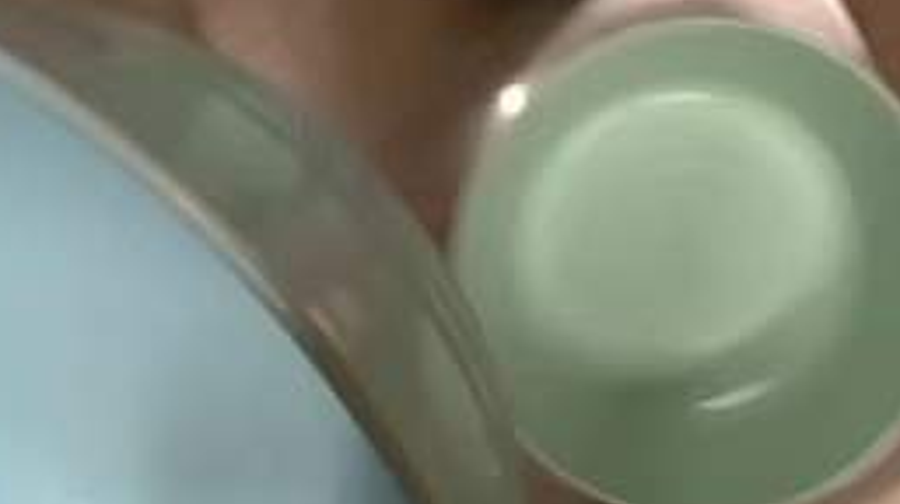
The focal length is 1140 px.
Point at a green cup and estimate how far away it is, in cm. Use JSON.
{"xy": [705, 239], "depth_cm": 30.4}
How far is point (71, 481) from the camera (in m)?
0.133
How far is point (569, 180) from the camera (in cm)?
30.4
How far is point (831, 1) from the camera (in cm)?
31.3
